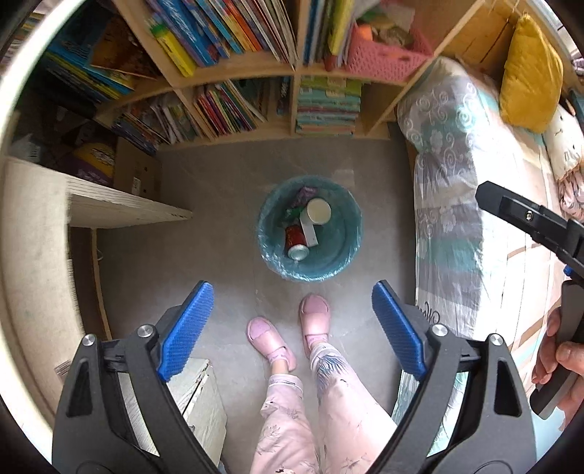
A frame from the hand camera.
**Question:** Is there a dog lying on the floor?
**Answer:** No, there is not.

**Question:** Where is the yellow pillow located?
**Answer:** The yellow pillow is on the bed.

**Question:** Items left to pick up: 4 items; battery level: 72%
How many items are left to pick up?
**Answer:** 4 items

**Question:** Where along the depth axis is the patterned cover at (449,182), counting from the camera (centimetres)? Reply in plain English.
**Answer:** Seen from the camera, the patterned cover at (449,182) lies at a depth of 47.3 centimetres.

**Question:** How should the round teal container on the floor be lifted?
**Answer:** Grip the rim and keep it upright.

